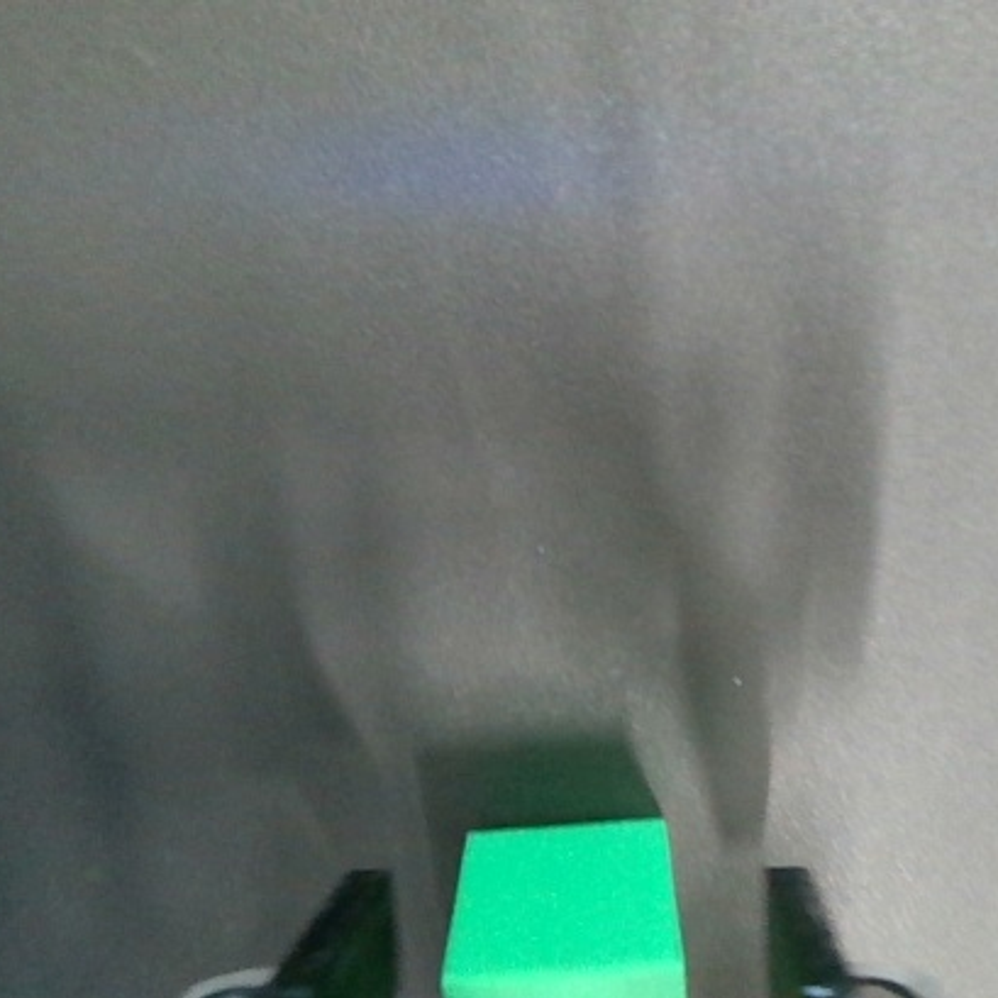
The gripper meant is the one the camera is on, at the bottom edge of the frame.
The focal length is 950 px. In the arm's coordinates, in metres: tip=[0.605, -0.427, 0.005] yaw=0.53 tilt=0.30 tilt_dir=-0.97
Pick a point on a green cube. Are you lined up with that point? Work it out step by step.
Green cube: pixel (567, 979)
Where the gripper would land: (580, 953)
Offset right in the image ≈ 0.000 m
Offset up in the image ≈ 0.024 m (measured in the arm's xy plane; from this camera angle, the point appears below the landing spot)
Image right, in the arm's axes = (cos(yaw), sin(yaw)) = (cos(0.53), sin(0.53)) = (0.863, 0.506)
Image up, in the arm's axes = (-sin(yaw), cos(yaw)) = (-0.506, 0.863)
Move = offset right × image right + offset up × image up = 0.000 × (0.863, 0.506) + 0.024 × (-0.506, 0.863) = (-0.012, 0.021) m
Target = tip + move = (0.605, -0.427) + (-0.012, 0.021) = (0.593, -0.406) m
Length of the move = √((-0.012)² + 0.021²) = 0.024 m
Lined up (within 0.02 m)? 0.024 ≥ 0.02, so no
